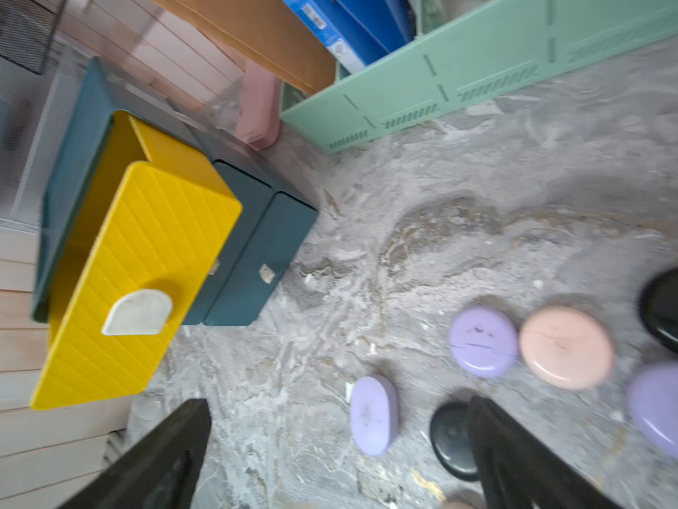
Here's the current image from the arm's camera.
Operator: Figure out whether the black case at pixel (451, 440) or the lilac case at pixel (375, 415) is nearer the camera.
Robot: the black case
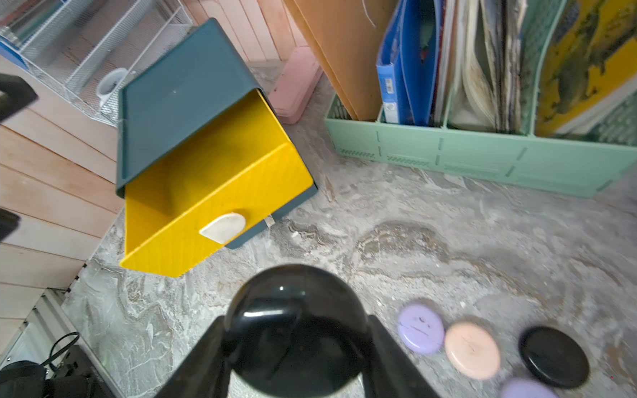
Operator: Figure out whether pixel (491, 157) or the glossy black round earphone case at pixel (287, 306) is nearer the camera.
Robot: the glossy black round earphone case at pixel (287, 306)
